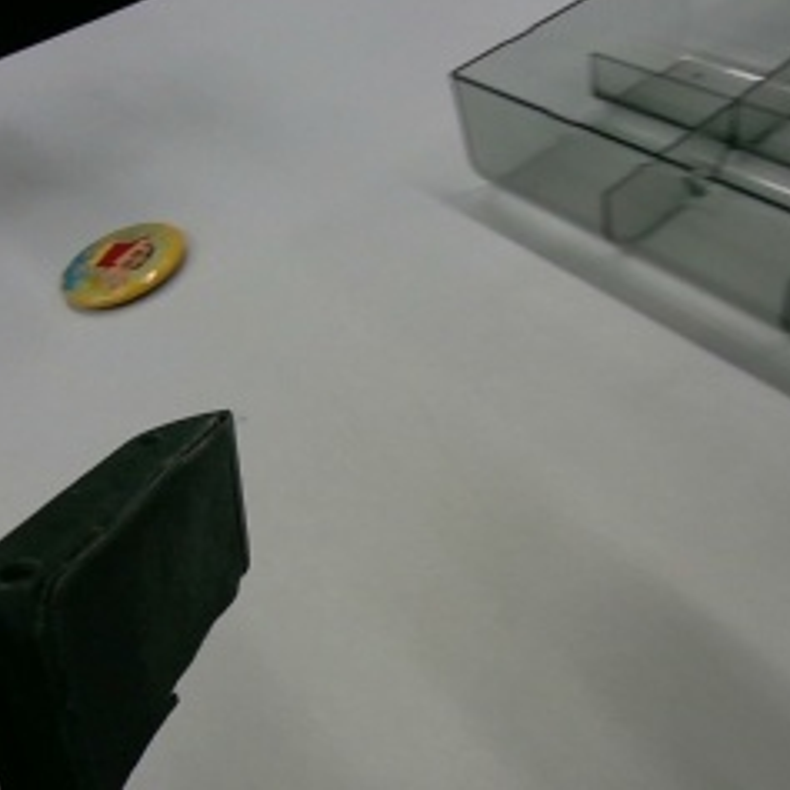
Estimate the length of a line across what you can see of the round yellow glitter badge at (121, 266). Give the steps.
Physical size ~ 4.1 cm
Endpoints: (66, 289), (183, 242)
Size in the image = sqrt((183 - 66)**2 + (289 - 242)**2) = 126 px
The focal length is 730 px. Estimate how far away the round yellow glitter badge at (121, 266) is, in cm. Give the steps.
Distance from the camera = focal length * physical size / size in the image = 730 * 4.1 / 126 = 23.8 cm
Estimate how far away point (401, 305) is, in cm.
22.1
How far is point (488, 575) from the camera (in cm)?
15.9
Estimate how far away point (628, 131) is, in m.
0.259
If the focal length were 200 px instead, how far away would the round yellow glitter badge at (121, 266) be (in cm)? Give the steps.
Distance from the camera = focal length * physical size / size in the image = 200 * 4.1 / 126 = 6.5 cm
